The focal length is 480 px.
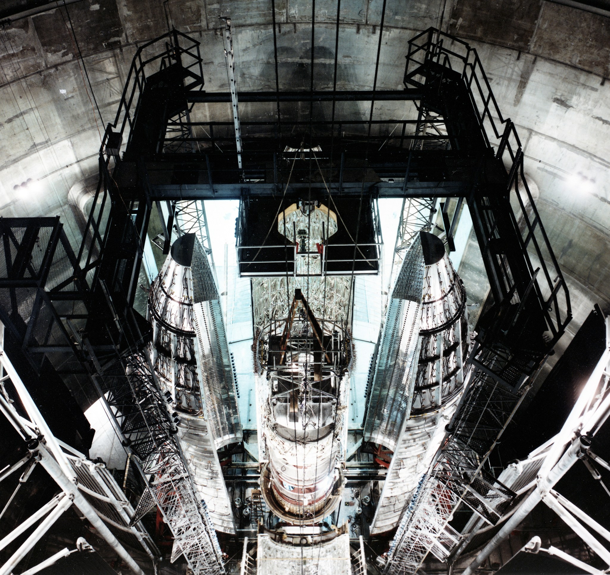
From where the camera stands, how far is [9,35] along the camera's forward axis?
1410 centimetres

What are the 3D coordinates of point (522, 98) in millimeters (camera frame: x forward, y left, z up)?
(16250, -7305, 6335)

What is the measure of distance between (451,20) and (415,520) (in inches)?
630

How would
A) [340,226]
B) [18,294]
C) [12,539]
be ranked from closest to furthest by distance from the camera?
[12,539] < [18,294] < [340,226]

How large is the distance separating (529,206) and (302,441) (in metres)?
12.8

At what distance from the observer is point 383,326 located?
16.0 m

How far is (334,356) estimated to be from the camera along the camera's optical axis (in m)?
12.4

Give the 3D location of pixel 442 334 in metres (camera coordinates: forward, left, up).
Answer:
(13.80, -3.92, -1.34)

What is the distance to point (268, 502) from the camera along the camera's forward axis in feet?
50.1

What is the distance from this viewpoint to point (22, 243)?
1170 centimetres

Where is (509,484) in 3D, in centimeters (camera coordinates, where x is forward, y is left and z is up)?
(1335, -565, -544)

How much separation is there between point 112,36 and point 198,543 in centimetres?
1630

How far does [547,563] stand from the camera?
49.4 ft

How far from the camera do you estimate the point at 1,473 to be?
10.1m

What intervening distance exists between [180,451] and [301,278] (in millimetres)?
6161

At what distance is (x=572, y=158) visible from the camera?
16.1m

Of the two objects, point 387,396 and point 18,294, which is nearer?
point 18,294

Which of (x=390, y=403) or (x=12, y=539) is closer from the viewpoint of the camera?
(x=12, y=539)

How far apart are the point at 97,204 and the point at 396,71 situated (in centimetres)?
1231

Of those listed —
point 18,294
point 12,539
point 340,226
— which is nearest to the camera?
point 12,539

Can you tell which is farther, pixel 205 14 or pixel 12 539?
pixel 205 14

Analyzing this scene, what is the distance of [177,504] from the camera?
14.2m

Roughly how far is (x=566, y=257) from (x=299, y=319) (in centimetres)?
1140
